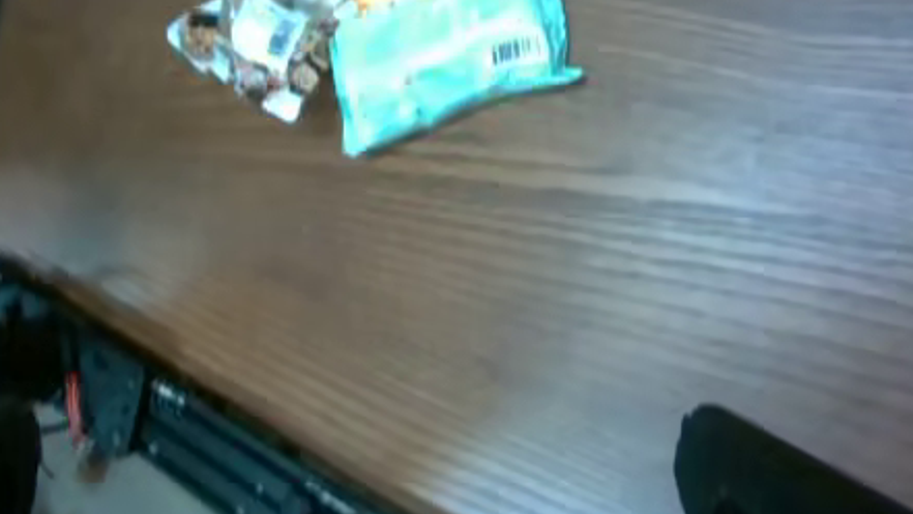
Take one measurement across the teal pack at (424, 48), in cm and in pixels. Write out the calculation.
True size ≈ 12.0 cm
Edges: (335, 79), (561, 2)
Apparent size = √((561 - 335)² + (79 - 2)²) = 239 px
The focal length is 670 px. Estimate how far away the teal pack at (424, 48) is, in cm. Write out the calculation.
Depth = focal length × true size / apparent size = 670 × 12.0 / 239 = 33.6 cm
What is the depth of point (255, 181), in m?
0.43
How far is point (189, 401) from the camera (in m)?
0.42
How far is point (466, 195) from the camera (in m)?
0.35
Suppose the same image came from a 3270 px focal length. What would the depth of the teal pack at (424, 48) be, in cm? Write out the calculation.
Depth = focal length × true size / apparent size = 3270 × 12.0 / 239 = 164.2 cm
